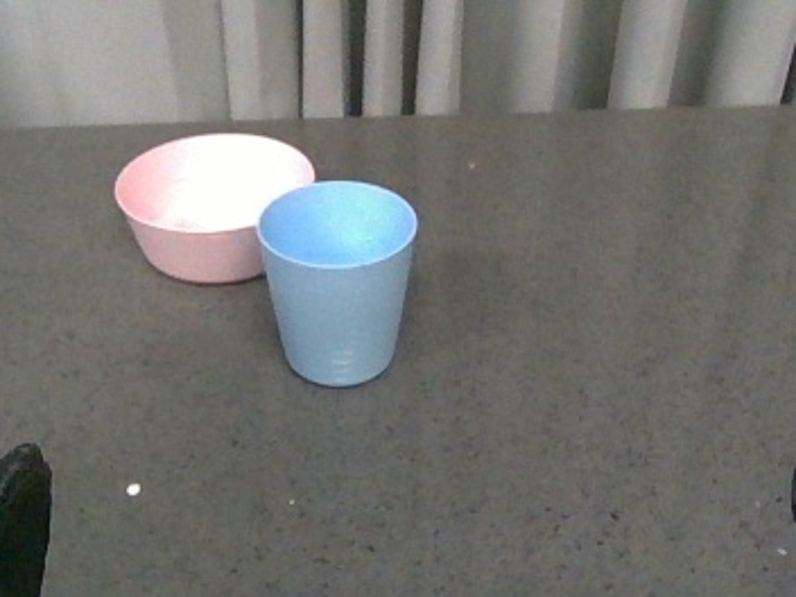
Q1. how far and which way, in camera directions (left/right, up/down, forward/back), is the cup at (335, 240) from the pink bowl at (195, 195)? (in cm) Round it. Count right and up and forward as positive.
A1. [9, -3, -12]

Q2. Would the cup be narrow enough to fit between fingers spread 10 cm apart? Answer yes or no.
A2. yes

